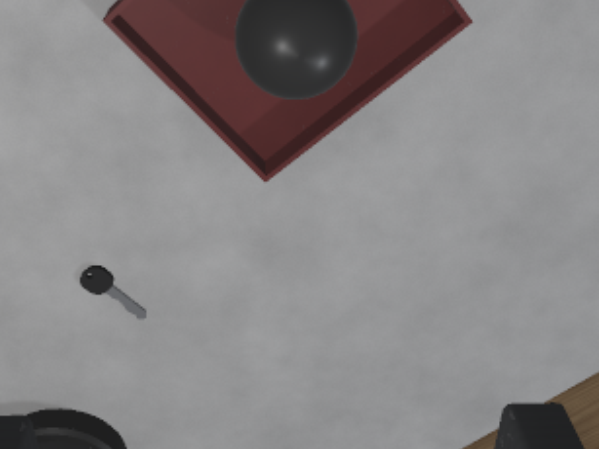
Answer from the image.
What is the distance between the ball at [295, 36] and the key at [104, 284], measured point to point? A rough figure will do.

approx. 21 cm

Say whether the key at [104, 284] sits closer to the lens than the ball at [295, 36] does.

no

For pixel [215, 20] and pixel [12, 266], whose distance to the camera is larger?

pixel [12, 266]

